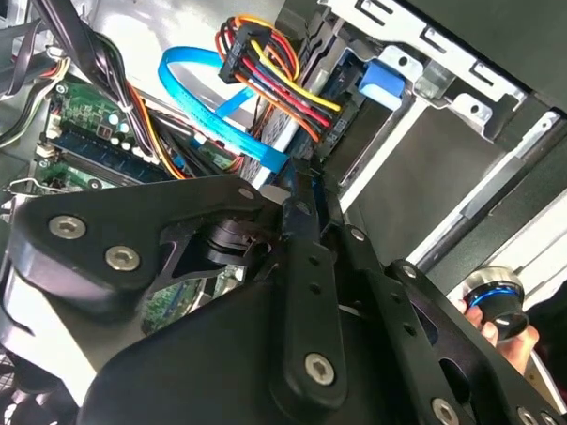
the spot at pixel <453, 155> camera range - 199 mm
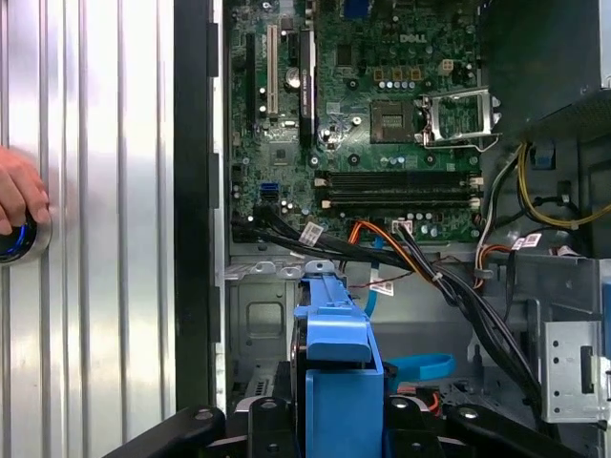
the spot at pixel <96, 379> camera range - 381 mm
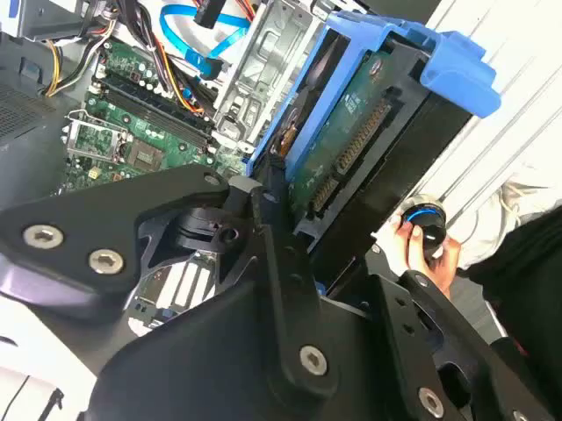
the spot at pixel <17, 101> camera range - 370 mm
